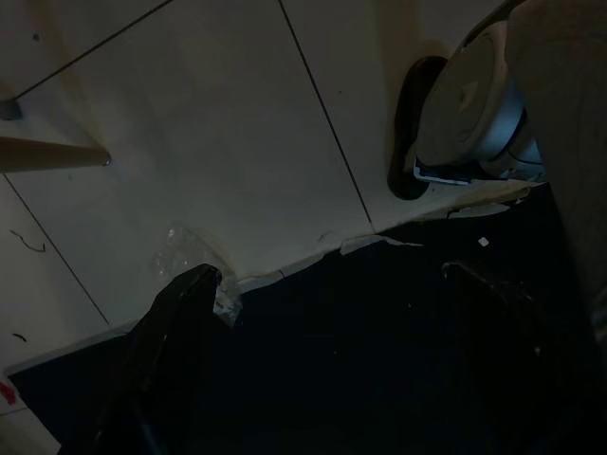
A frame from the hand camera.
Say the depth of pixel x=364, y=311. 26.9 inches.
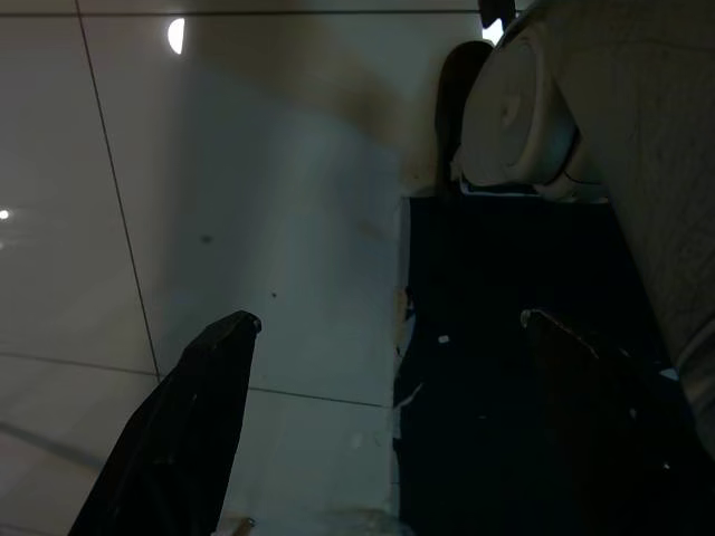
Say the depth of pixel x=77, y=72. 24.0 inches.
